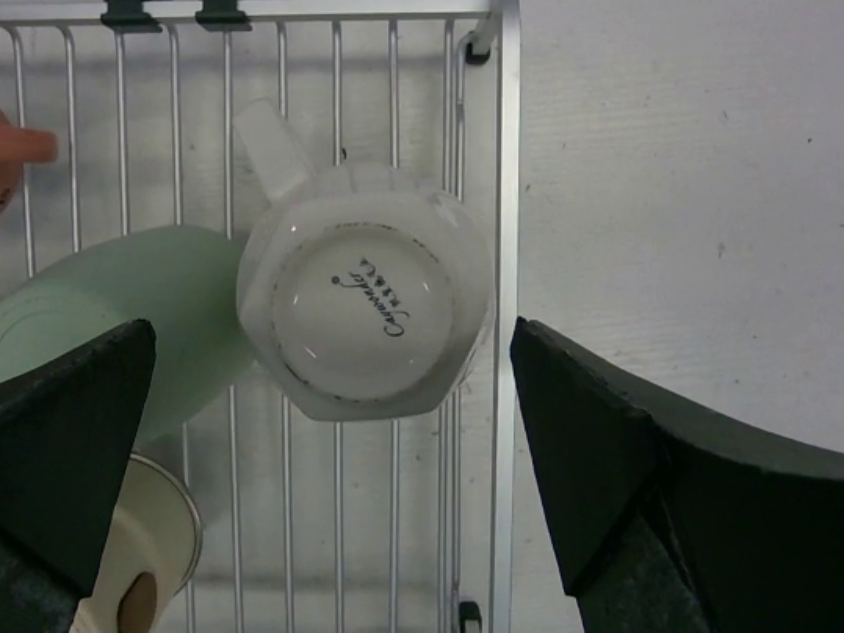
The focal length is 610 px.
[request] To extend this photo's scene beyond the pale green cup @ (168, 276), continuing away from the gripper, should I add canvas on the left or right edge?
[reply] left
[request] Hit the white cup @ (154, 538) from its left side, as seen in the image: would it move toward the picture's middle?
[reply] yes
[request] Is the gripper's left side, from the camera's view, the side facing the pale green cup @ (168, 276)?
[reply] yes
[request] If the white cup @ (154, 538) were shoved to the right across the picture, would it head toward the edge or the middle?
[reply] the middle
